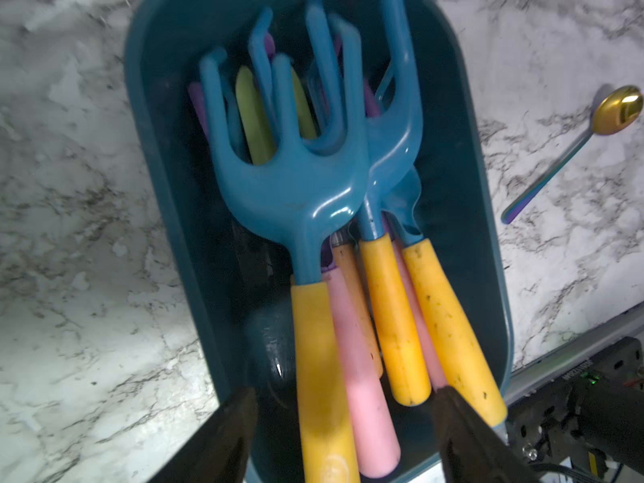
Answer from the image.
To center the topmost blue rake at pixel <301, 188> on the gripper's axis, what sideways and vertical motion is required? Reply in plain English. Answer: It's 17 mm left and 55 mm up.
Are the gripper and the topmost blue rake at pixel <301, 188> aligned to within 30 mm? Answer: no
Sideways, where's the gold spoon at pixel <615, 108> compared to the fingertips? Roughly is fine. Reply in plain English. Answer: Best guess: 273 mm right.
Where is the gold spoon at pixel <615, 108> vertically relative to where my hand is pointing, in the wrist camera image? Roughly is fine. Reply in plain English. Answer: Around 82 mm up, I think.
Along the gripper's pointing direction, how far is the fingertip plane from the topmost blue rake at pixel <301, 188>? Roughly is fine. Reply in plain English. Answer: 54 mm from the fingertips.
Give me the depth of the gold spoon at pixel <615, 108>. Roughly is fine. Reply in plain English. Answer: Approximately 268 mm.
